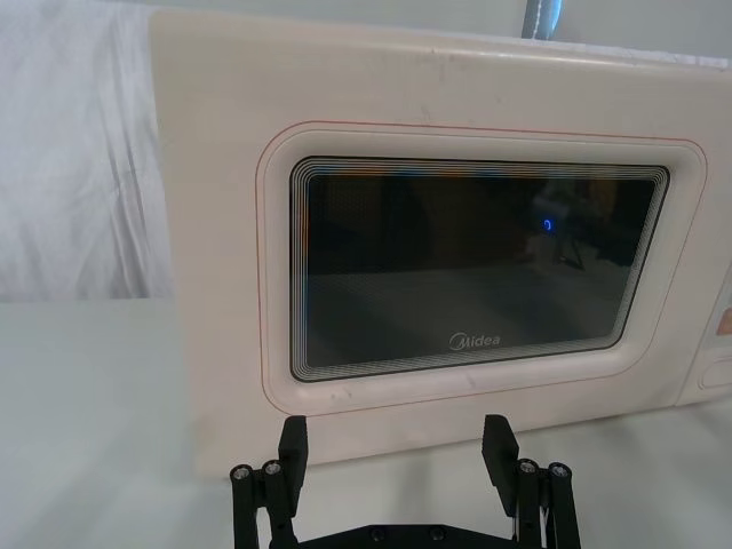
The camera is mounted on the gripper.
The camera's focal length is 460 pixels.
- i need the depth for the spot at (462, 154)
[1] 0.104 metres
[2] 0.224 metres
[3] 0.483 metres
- 2
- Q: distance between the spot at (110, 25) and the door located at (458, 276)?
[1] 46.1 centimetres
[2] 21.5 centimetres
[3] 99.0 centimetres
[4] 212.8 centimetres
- 1
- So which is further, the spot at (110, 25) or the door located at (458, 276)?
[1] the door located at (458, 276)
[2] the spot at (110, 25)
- 2
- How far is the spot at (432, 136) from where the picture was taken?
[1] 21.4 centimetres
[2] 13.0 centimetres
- 1
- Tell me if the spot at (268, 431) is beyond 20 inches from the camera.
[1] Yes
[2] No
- 2
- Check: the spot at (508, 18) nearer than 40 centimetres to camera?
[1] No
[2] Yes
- 1
